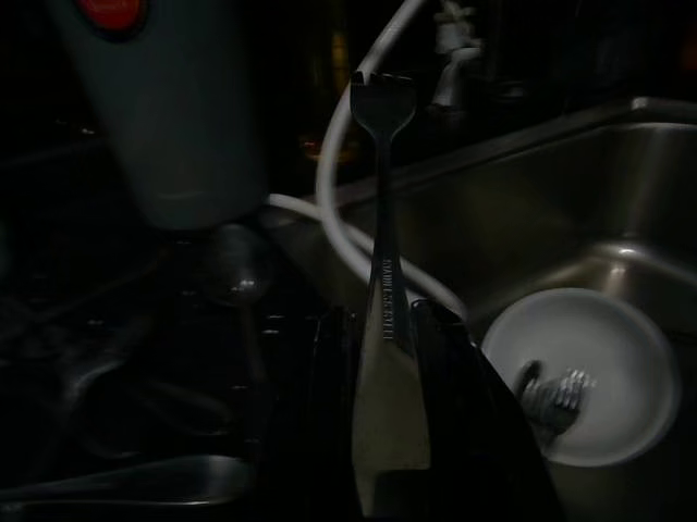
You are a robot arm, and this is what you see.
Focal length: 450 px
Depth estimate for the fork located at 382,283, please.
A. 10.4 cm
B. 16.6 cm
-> A
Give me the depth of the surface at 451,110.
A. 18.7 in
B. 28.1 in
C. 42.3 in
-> A
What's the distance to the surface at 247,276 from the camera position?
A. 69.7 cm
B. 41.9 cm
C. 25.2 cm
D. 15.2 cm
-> C
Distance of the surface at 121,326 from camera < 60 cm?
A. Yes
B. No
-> A
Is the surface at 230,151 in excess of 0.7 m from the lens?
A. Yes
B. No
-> B
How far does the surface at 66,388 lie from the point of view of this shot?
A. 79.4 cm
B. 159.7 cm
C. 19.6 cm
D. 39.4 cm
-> C
